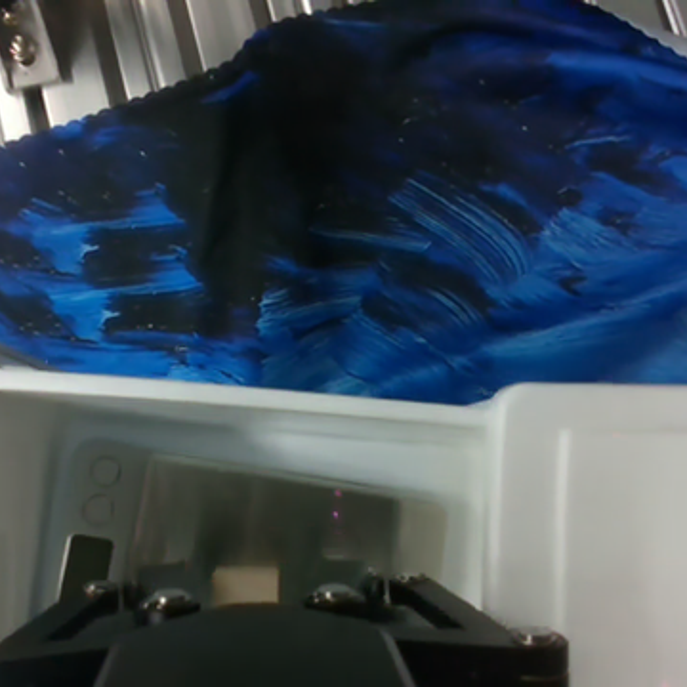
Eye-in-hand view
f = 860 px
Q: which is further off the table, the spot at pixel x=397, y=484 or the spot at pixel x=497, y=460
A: It's the spot at pixel x=497, y=460.
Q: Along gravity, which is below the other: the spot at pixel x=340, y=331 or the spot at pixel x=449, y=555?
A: It's the spot at pixel x=340, y=331.
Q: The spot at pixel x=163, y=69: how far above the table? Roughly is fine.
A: Its height is 0 cm.
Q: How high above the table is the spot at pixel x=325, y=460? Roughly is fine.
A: It's 11 cm up.
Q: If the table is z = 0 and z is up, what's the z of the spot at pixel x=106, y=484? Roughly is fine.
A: Its height is 11 cm.
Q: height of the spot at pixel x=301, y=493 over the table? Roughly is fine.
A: Its height is 11 cm.
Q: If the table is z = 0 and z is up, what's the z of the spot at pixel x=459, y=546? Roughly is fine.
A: It's 12 cm up.
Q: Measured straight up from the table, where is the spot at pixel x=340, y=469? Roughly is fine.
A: Its height is 11 cm.
